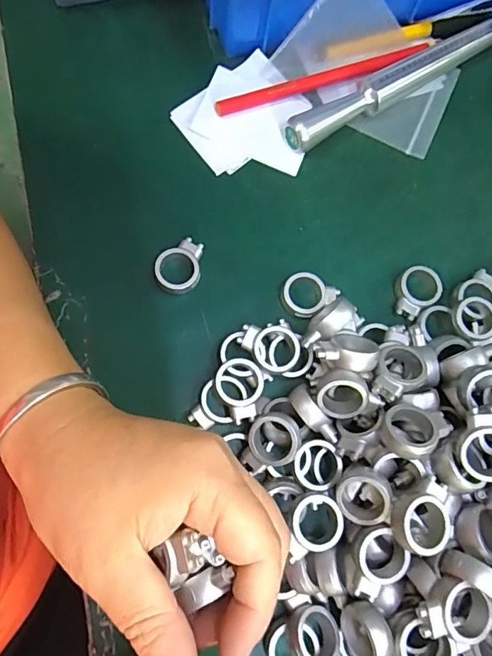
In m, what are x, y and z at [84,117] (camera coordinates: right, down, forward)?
(-0.103, -0.133, 0.295)

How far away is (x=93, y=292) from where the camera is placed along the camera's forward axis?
0.271 meters

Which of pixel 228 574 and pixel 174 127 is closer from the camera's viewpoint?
pixel 228 574

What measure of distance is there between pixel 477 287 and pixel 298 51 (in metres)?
0.188

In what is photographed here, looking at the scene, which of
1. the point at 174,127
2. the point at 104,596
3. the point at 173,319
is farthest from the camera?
the point at 174,127

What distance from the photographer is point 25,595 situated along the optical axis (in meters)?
0.299

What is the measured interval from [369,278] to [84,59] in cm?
23.6

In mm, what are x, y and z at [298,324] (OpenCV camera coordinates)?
(31, -2, 277)

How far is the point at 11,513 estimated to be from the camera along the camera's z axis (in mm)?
289

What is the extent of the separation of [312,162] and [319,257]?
0.066 m

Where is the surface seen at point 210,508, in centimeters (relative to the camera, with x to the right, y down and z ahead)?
(-1.2, 6.2, 16.0)

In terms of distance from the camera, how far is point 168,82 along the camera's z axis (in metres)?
0.306

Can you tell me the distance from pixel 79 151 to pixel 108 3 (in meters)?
0.117

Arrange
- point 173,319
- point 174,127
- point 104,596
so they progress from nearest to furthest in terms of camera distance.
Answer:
point 104,596 < point 173,319 < point 174,127

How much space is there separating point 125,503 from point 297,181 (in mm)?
221

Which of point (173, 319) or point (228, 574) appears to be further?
point (173, 319)

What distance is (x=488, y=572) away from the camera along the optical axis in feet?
0.678

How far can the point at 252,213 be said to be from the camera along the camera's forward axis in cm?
28.9

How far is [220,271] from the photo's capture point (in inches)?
11.07

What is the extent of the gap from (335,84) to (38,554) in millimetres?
366

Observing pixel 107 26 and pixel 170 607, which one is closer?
pixel 170 607

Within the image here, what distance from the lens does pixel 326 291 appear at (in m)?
0.275

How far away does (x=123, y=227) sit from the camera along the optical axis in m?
0.283
